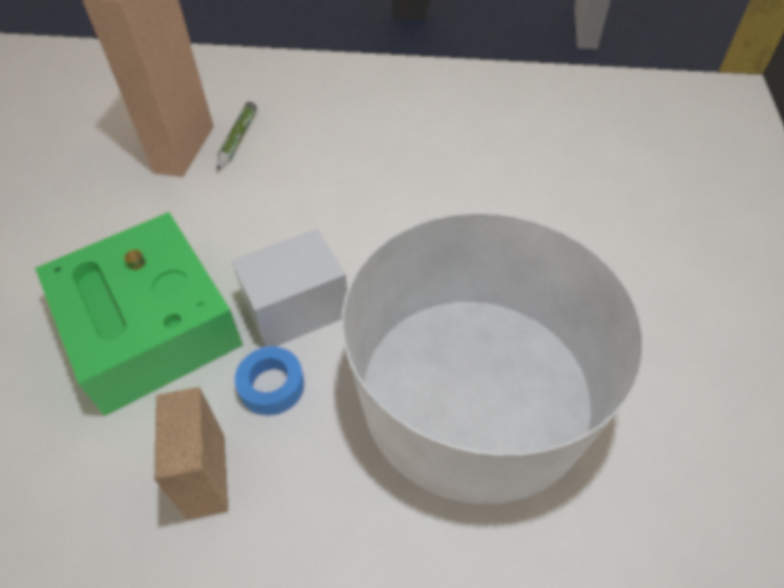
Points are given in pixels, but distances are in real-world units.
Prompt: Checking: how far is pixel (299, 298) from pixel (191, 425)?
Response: 0.143 meters

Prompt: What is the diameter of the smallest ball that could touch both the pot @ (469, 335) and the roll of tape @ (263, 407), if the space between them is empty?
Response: 0.047 meters

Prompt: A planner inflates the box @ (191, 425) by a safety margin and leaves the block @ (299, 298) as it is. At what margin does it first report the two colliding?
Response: 0.084 meters

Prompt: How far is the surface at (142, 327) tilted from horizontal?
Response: 0 degrees

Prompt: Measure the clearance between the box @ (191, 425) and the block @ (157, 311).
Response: 0.060 meters

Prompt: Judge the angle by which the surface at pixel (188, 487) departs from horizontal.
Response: 90 degrees

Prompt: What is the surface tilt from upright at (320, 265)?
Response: 90 degrees

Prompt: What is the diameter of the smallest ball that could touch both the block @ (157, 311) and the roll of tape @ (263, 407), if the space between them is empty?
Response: 0.024 meters

